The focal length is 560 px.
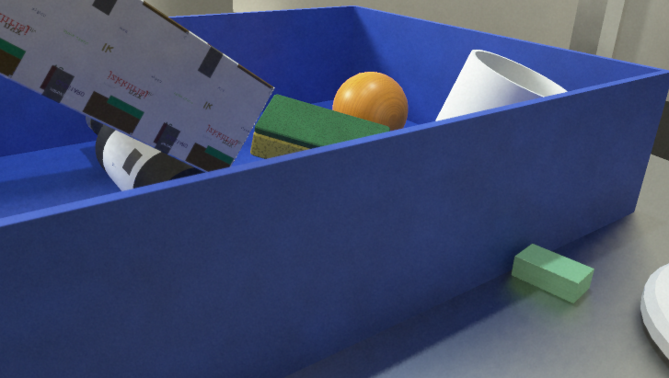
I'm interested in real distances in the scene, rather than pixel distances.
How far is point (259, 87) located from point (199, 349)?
156mm

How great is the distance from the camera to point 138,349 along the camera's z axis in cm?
23.3

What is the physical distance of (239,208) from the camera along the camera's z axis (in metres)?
0.237

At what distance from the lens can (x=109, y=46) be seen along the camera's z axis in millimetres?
280

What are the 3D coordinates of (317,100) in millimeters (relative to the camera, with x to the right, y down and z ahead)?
(-22, -114, 727)

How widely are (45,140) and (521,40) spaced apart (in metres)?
0.465

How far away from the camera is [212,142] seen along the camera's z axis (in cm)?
32.8

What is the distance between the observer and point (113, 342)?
0.225 m

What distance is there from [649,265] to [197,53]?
336mm

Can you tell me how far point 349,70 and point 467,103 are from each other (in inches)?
13.79

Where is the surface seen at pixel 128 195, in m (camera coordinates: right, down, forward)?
(-0.075, 0.002, 0.208)

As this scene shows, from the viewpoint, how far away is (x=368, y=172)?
0.895 feet

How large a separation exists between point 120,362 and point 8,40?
5.92 inches

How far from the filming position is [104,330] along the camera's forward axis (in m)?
0.221

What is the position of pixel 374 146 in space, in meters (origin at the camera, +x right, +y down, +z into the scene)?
(0.019, -0.020, 0.269)

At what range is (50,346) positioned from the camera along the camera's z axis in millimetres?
210

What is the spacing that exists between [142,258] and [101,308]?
0.078ft

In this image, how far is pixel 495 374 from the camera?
0.971 ft
